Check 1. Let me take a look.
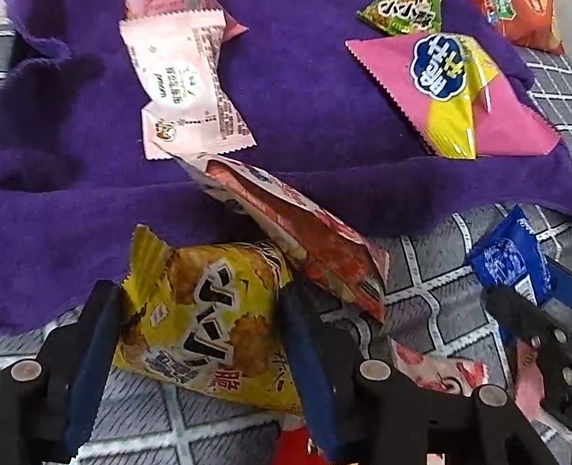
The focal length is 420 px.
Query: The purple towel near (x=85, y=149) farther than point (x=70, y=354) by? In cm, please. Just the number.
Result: 9.5
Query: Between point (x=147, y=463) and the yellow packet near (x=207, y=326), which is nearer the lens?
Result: yellow packet near (x=207, y=326)
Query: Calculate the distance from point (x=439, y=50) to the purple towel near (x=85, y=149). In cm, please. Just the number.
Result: 19.7
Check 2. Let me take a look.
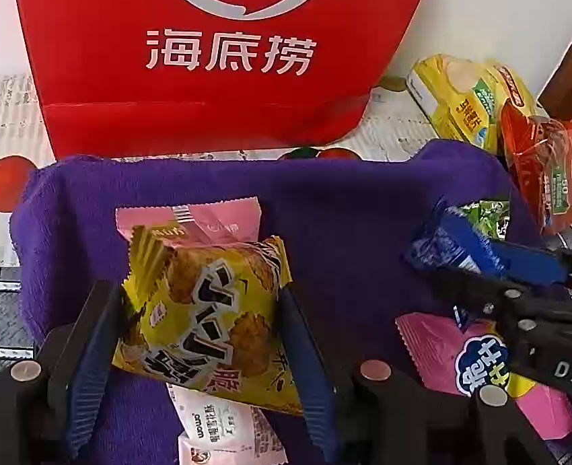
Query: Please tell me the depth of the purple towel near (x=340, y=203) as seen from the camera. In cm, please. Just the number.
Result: 27.3
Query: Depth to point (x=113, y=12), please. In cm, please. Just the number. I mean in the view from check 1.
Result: 21.4
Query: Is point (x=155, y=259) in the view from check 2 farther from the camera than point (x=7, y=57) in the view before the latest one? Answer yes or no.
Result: no
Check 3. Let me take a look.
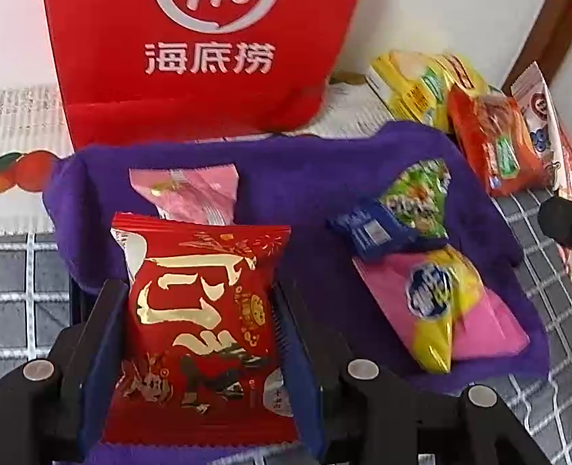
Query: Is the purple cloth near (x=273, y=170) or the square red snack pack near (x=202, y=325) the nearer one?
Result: square red snack pack
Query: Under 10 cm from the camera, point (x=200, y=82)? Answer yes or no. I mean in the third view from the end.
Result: no
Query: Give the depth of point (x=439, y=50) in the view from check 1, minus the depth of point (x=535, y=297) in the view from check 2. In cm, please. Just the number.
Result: 5.6
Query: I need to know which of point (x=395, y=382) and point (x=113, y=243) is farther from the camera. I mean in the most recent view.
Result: point (x=113, y=243)
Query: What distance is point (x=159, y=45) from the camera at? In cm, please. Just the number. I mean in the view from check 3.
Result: 25.7
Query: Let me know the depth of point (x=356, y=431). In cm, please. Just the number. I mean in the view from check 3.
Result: 7.4
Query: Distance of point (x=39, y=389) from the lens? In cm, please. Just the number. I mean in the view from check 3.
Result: 6.6
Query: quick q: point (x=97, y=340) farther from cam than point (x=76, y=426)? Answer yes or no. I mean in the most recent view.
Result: yes
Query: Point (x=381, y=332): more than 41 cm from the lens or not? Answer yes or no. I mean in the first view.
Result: no
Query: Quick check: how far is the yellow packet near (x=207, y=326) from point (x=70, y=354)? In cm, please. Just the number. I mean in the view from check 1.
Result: 4.0
